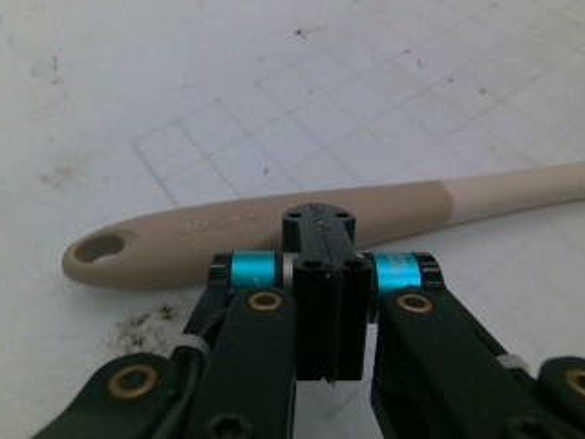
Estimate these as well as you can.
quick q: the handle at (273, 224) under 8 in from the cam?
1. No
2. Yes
2

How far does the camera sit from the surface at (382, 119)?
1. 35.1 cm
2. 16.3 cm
2

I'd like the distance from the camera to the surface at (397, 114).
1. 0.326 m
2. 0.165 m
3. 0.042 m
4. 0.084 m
2

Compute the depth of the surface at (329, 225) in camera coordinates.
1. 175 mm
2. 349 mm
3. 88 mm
3

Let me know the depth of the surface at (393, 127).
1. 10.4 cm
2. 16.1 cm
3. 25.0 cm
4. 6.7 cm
2

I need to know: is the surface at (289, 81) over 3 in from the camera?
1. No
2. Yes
2

